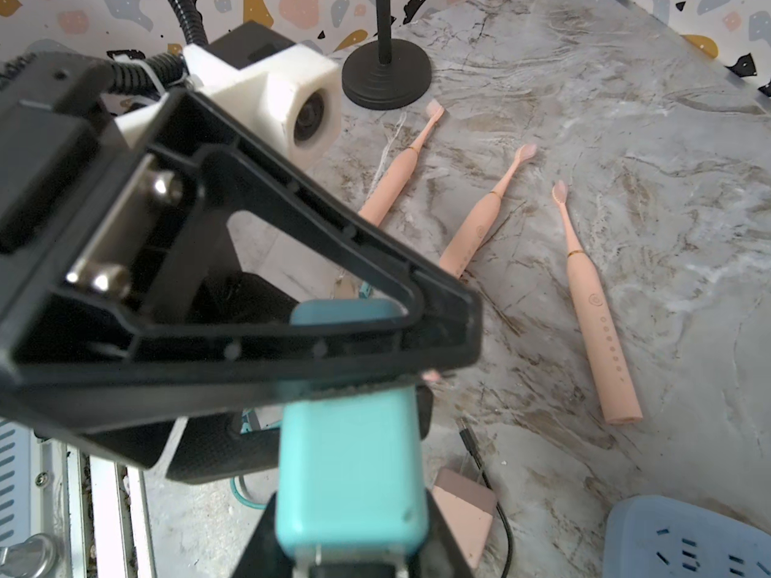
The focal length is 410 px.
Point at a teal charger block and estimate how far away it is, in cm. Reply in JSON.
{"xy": [350, 500], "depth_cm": 6.7}
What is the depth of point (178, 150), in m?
0.087
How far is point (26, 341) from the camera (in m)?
0.056
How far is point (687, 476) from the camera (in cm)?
29.2
